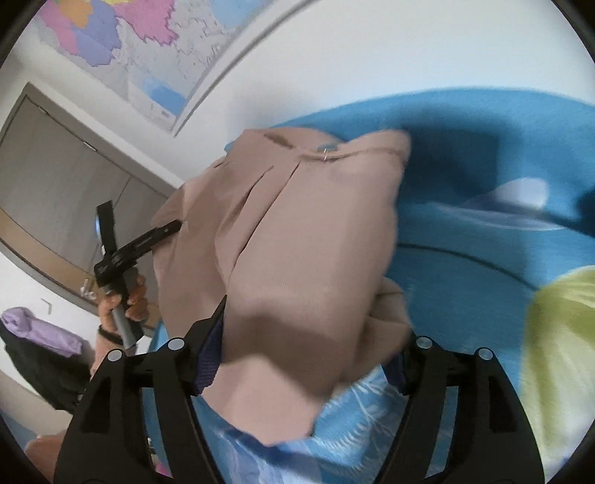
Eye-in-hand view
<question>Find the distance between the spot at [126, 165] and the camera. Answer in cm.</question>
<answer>It's about 89 centimetres away.</answer>
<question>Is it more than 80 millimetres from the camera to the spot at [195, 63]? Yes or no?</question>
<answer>Yes.</answer>
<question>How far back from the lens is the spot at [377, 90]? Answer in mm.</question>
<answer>Around 140 millimetres.</answer>
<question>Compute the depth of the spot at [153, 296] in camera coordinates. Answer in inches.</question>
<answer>Depth: 45 inches.</answer>
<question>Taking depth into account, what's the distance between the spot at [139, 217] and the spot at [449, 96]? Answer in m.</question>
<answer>1.35 metres</answer>
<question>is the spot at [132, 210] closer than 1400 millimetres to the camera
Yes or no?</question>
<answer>Yes.</answer>
